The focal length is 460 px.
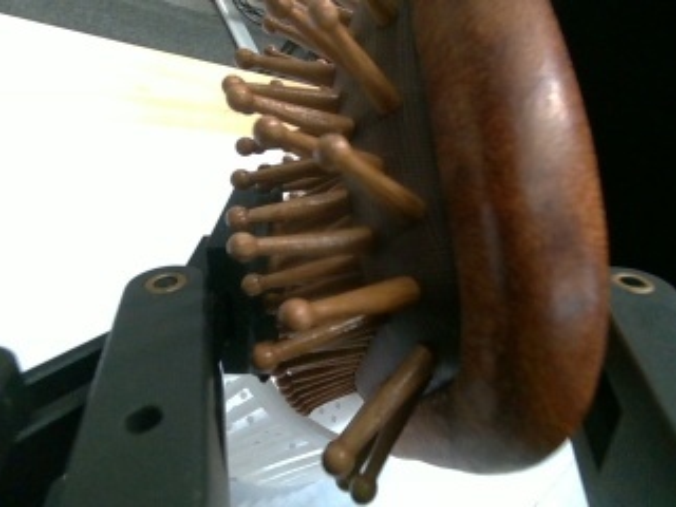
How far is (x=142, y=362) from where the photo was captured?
2.61 inches

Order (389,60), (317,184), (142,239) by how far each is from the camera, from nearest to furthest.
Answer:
(389,60) → (317,184) → (142,239)

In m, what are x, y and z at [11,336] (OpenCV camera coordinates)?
(-0.125, 0.032, 0.176)

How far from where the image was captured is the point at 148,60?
0.327 metres

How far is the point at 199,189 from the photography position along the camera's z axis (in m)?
0.272

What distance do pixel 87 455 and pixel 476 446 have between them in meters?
0.052

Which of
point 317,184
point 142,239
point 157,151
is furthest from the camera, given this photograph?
point 157,151

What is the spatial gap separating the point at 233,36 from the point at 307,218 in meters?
1.690

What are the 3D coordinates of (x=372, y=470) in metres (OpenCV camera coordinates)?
(0.005, 0.034, 0.071)

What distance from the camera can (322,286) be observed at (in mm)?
90

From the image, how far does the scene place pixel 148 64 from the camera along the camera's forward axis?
32.4 cm

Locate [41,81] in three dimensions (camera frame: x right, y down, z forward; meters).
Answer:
(-0.170, -0.099, 0.264)

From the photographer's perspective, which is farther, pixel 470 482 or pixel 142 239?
pixel 470 482

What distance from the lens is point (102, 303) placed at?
8.00 inches

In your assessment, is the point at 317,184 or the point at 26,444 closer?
the point at 26,444

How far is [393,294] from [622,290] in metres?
0.041

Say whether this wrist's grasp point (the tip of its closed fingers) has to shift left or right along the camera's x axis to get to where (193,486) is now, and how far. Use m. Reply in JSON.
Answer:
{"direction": "left", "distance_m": 0.022}

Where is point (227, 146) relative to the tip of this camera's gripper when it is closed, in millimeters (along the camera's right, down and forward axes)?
(-80, -67, 200)

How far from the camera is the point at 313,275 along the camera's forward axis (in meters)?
0.088

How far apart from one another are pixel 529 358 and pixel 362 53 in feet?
0.185

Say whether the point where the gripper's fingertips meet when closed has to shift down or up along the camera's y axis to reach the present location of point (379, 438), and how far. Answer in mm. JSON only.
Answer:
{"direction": "down", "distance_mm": 34}

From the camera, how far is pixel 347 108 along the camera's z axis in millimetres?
92

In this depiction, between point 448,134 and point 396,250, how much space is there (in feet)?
0.079

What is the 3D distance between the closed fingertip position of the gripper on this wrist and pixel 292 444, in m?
0.095

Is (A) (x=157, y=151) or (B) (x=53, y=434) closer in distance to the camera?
(B) (x=53, y=434)

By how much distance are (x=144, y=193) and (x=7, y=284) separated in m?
0.082

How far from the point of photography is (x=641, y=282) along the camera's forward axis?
8.2 cm
